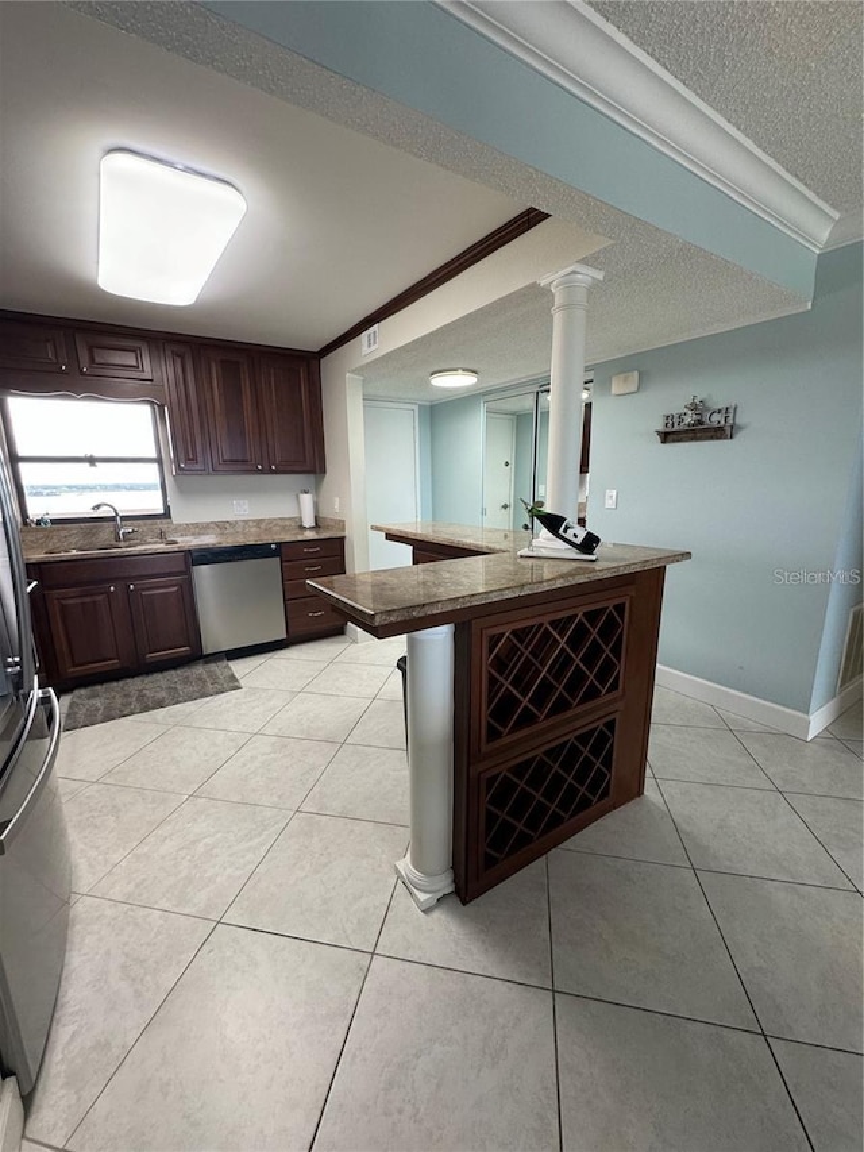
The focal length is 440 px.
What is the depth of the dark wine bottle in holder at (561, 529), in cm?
169.5
